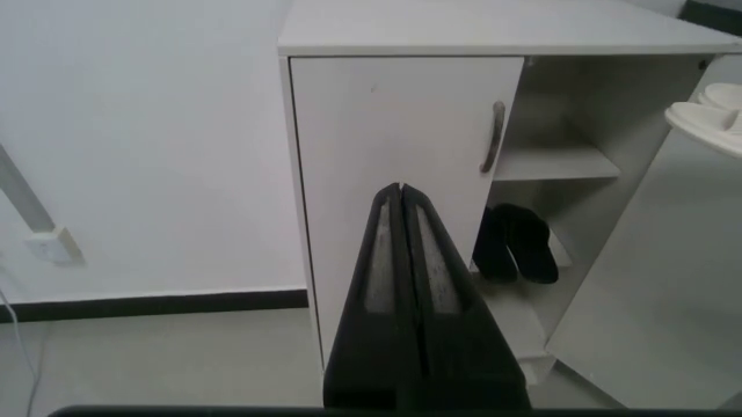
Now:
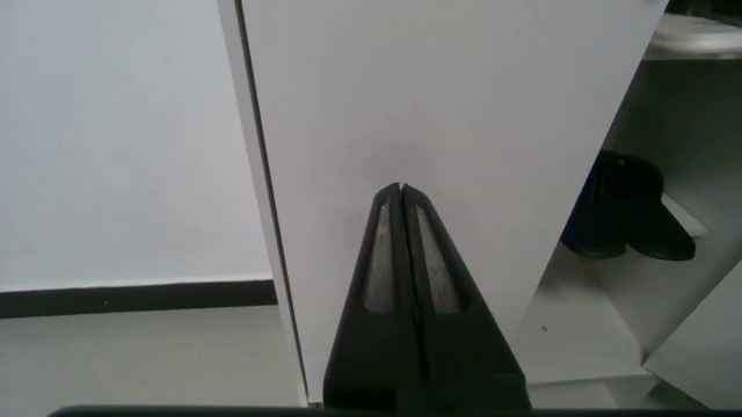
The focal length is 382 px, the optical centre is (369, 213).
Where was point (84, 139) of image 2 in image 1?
[178, 202]
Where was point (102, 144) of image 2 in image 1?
[190, 204]
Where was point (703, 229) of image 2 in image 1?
[570, 263]
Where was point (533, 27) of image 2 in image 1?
[438, 195]
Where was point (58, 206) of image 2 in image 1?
[153, 243]
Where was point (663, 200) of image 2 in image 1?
[549, 244]
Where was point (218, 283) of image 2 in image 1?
[257, 293]
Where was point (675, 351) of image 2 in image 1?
[559, 338]
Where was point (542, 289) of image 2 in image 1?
[485, 297]
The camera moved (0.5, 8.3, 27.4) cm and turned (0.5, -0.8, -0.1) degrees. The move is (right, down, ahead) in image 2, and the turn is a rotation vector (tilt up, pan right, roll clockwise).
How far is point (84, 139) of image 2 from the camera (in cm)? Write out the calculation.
Match in image 1: (178, 202)
Lens distortion: small
Without the rotation = (178, 202) rotated by (-0.5, 0.8, 0.1) degrees = (185, 205)
Disparity in x = 185 - 84 = 101 px
Pixels from centre = 185 - 369 = -184 px
Depth = (focal length * move right - pixels from centre * move ahead) / disparity = (382 * 0.5 - (-184) * 27.4) / 101 = (191 - (-5041.6)) / 101 = 5232.6 / 101 = 51.8 cm
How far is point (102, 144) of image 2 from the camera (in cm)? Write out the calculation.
Match in image 1: (190, 204)
Lens distortion: small
Without the rotation = (190, 204) rotated by (-0.5, 0.8, 0.1) degrees = (197, 207)
Disparity in x = 197 - 102 = 95 px
Pixels from centre = 197 - 369 = -172 px
Depth = (focal length * move right - pixels from centre * move ahead) / disparity = (382 * 0.5 - (-172) * 27.4) / 95 = (191 - (-4712.8)) / 95 = 4903.8 / 95 = 51.6 cm
